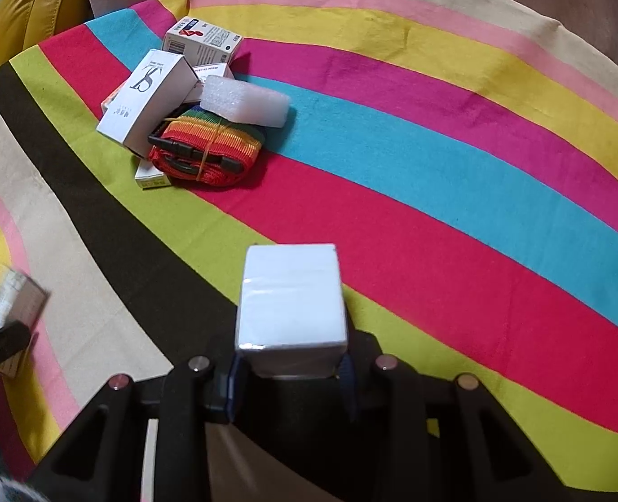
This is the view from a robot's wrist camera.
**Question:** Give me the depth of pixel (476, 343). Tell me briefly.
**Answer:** About 118 mm.

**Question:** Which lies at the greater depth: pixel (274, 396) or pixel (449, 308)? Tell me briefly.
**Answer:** Pixel (449, 308) is further.

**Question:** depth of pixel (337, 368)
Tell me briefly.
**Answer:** Approximately 104 mm.

